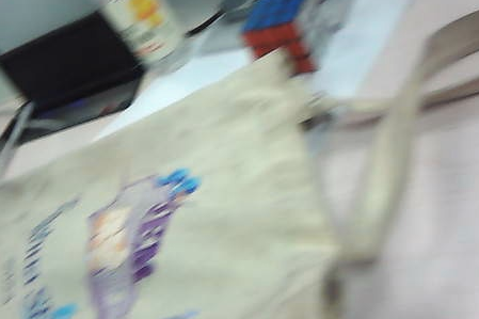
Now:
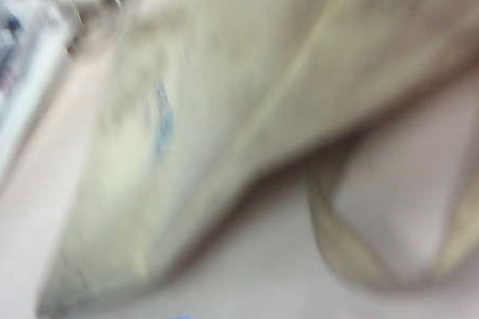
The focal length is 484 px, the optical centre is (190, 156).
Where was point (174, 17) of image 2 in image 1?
[39, 184]
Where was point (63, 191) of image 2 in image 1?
out of view
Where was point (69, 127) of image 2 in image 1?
out of view
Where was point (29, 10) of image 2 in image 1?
out of view
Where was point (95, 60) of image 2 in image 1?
out of view
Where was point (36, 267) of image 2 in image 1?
out of view
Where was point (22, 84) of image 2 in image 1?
out of view
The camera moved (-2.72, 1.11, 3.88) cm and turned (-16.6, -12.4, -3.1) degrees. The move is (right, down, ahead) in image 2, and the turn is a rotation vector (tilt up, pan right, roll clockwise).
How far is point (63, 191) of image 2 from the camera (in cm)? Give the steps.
Same point in image 1: out of view, so can't triangulate
Estimated depth ≈ 49.0 cm
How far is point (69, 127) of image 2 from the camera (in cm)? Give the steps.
Same point in image 1: out of view, so can't triangulate
Estimated depth ≈ 56.0 cm
